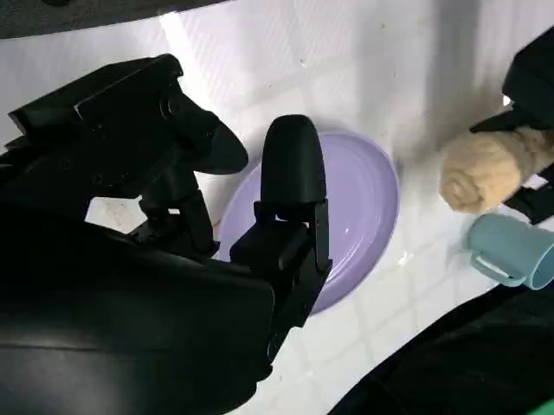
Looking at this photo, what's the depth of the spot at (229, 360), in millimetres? 73 mm
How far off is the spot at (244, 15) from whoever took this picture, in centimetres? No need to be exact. 24 cm
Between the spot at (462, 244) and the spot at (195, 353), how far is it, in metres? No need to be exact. 0.52 m
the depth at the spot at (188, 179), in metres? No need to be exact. 0.12 m
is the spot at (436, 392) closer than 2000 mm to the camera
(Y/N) Y
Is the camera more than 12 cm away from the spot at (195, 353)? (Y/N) N
